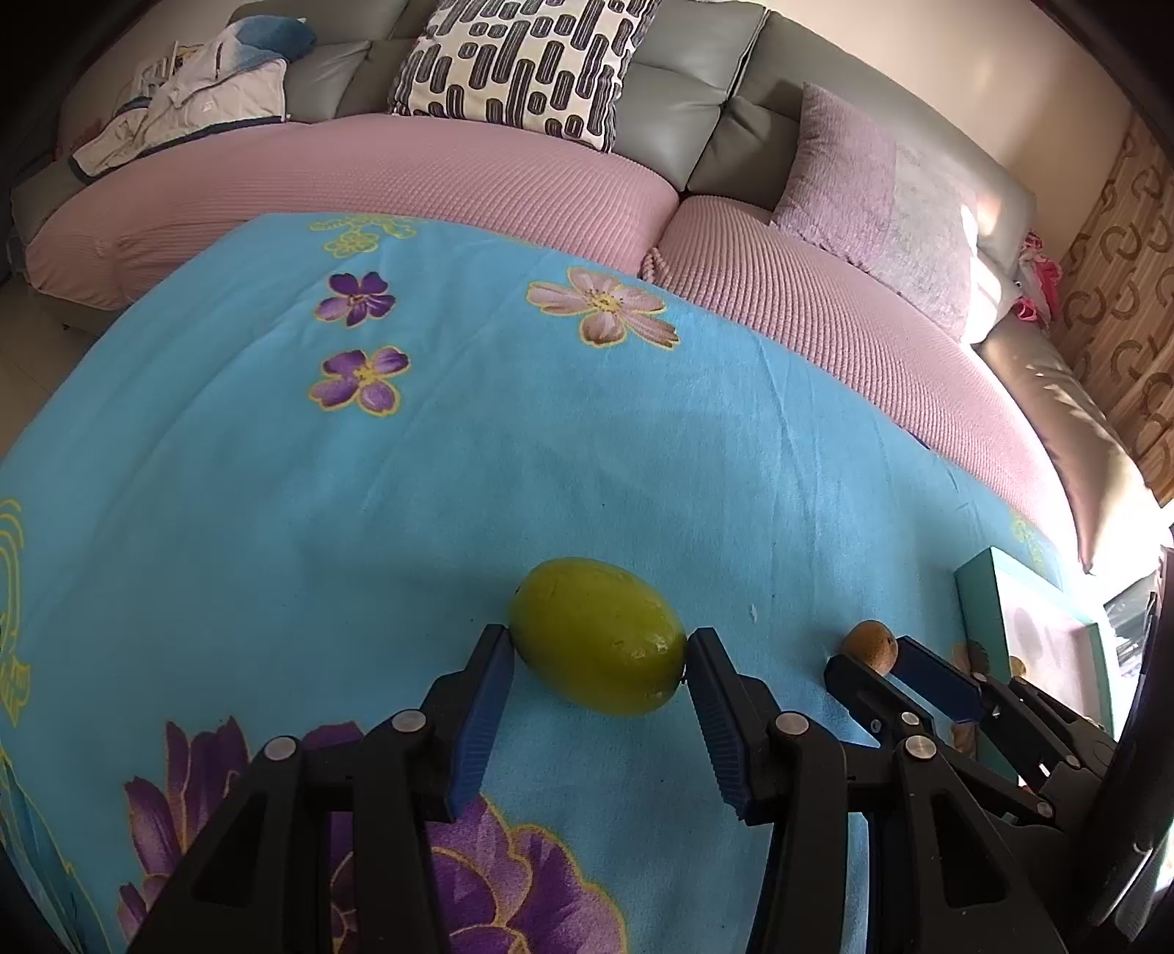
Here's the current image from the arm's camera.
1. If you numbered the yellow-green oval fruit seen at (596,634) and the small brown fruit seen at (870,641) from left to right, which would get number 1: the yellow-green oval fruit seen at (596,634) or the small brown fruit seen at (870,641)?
the yellow-green oval fruit
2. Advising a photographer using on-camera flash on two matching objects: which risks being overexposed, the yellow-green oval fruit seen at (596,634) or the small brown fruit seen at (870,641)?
the yellow-green oval fruit
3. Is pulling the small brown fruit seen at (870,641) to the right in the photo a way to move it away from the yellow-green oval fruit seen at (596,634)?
yes
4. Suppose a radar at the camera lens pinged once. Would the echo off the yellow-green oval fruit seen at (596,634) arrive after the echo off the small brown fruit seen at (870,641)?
no
